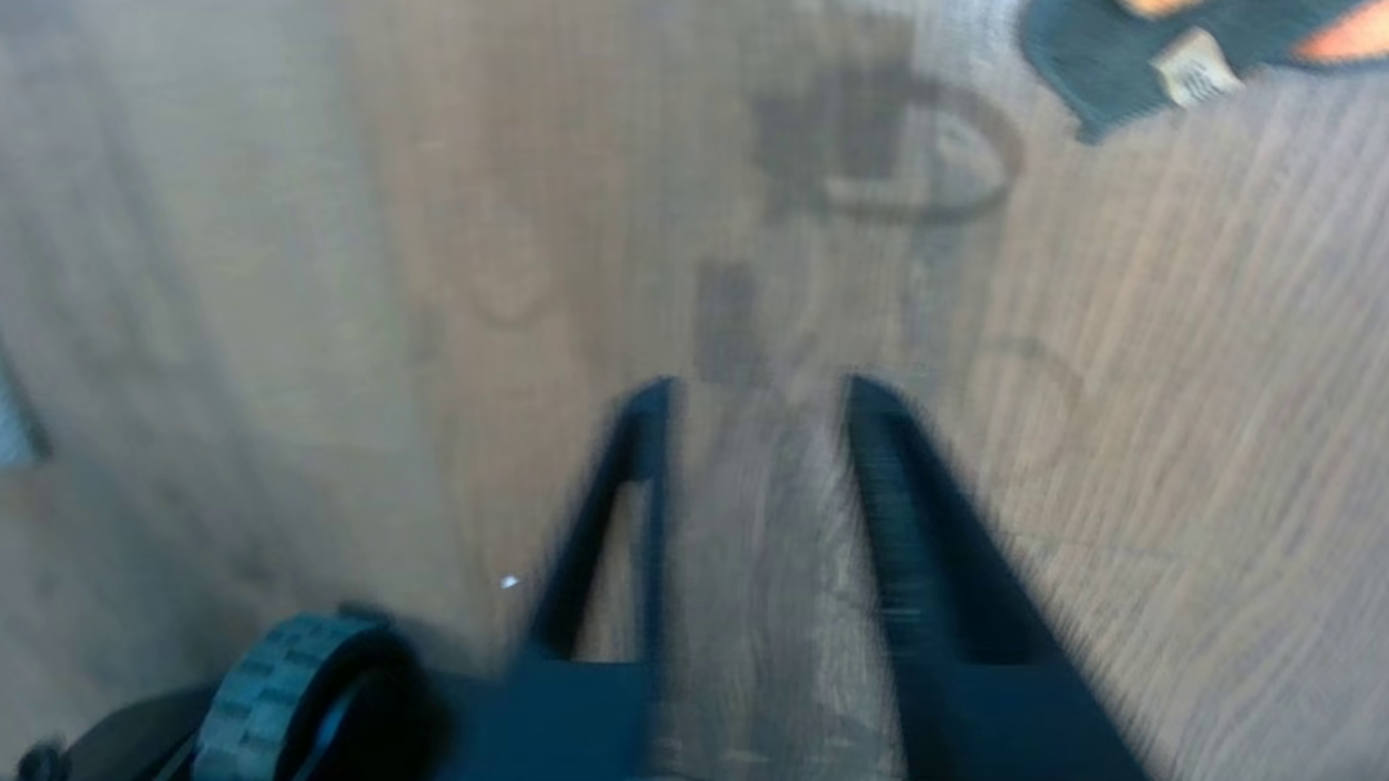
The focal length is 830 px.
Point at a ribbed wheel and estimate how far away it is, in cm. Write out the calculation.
Pixel: (317, 651)
Edges: (241, 660), (314, 735)
Span in pixels = sqrt((314 - 241)^2 + (735 - 660)^2) = 105 px
True span ≈ 6.1 cm
Distance from the camera = focal length * true span / span in pixels = 830 * 6.1 / 105 = 48.2 cm
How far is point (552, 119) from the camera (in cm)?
33.4
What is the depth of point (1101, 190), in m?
0.30
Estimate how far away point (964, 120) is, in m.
0.30
